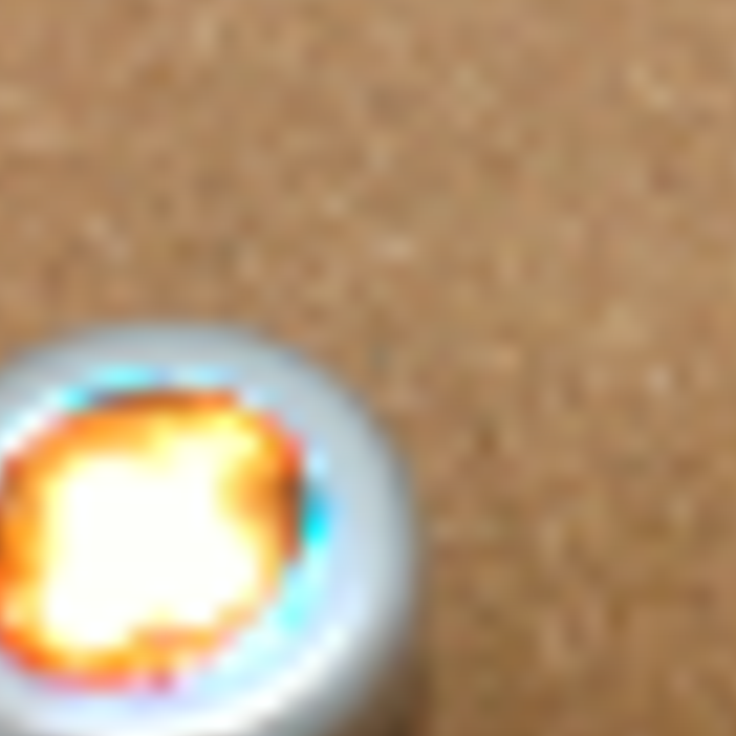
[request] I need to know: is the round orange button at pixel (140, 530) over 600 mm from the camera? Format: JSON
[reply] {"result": false}
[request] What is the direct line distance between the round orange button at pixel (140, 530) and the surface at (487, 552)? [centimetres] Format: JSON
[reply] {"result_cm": 5.8}
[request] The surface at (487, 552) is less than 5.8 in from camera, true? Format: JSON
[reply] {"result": false}
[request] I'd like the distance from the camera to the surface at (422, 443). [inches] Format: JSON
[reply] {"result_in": 13.1}
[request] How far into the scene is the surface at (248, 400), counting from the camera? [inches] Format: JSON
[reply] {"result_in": 11.8}
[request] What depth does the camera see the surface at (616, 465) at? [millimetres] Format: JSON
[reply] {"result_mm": 330}
